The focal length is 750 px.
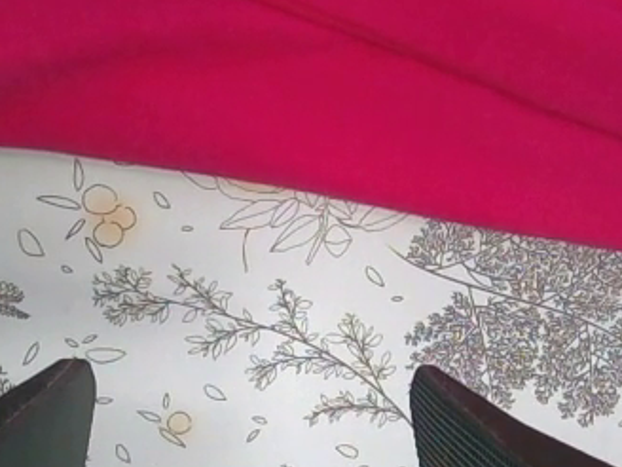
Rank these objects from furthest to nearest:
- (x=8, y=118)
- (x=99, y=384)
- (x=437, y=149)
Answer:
(x=437, y=149)
(x=99, y=384)
(x=8, y=118)

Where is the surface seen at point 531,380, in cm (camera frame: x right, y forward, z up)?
(7.8, 26.7, -5.2)

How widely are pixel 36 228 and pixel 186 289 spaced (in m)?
0.05

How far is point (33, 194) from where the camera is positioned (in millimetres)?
199

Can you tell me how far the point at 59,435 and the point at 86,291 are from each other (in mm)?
90

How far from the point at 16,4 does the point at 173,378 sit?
0.368 feet

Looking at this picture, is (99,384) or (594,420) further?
(594,420)

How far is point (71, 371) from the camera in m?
0.13

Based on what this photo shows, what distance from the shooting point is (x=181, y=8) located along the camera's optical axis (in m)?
0.20

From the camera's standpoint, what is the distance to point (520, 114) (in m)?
0.24

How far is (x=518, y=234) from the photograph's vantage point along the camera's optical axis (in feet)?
0.82

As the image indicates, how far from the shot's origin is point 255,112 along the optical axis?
214 mm

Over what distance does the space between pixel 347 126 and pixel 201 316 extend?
0.07 m

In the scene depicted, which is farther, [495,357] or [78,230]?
[495,357]

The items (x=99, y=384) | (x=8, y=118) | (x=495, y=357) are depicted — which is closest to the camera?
(x=8, y=118)

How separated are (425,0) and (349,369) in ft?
0.38

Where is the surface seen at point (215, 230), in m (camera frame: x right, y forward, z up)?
(-0.028, 0.219, 0.001)

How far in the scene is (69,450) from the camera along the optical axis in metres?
0.13

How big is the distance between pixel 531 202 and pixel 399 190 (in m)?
0.05

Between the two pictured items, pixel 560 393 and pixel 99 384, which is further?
pixel 560 393

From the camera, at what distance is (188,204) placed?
0.21 m

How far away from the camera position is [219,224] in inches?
8.63

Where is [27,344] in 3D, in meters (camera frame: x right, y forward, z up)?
(-0.080, 0.204, -0.031)
